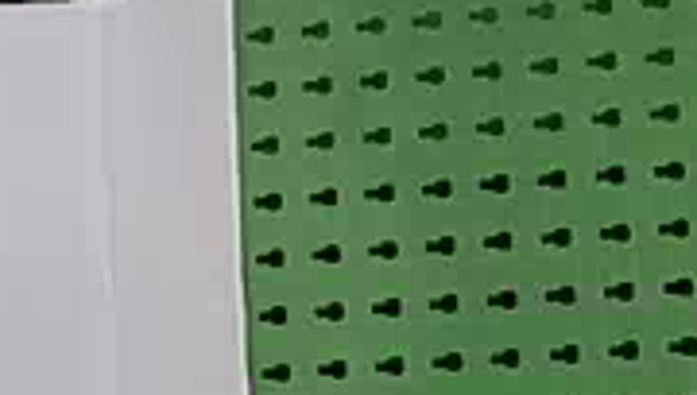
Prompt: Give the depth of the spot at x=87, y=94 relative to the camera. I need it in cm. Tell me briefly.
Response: Looks like 71.3 cm.

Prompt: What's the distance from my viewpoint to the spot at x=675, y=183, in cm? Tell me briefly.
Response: About 68.2 cm from the camera.

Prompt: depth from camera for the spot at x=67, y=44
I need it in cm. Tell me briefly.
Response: It's roughly 70.9 cm from the lens.

